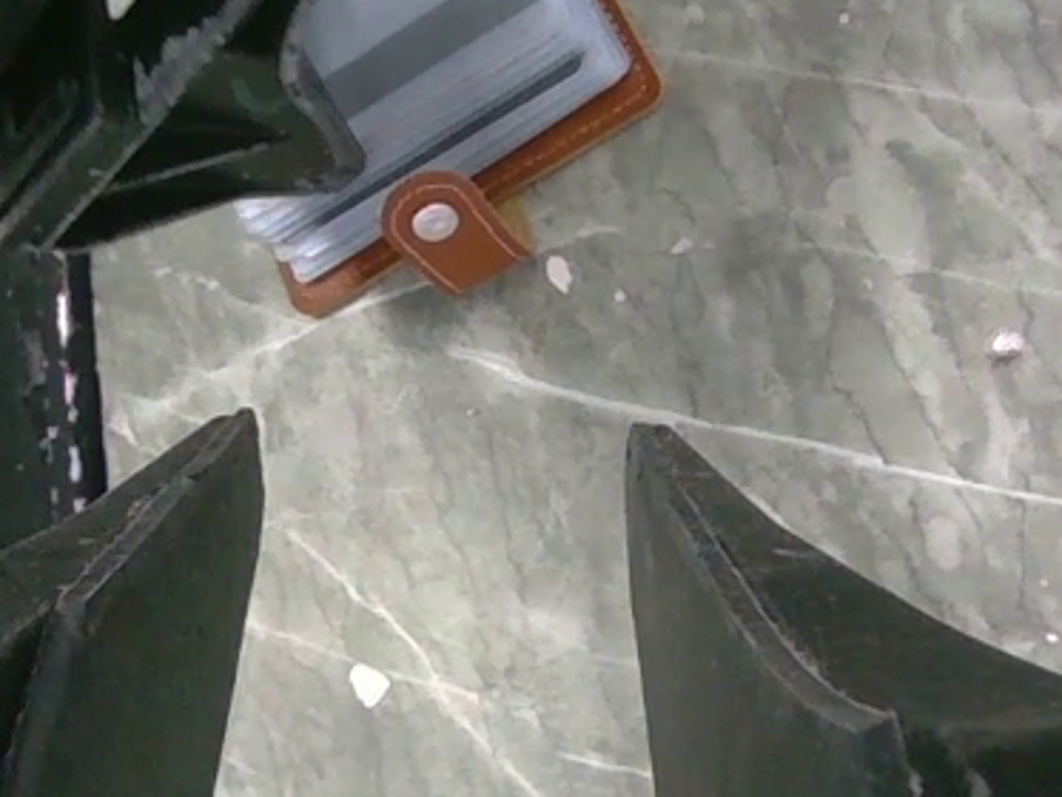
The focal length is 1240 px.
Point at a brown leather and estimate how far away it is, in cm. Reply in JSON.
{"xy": [456, 260], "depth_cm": 26.6}
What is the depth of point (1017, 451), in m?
0.239
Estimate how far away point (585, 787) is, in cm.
26.7
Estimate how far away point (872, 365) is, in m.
0.252
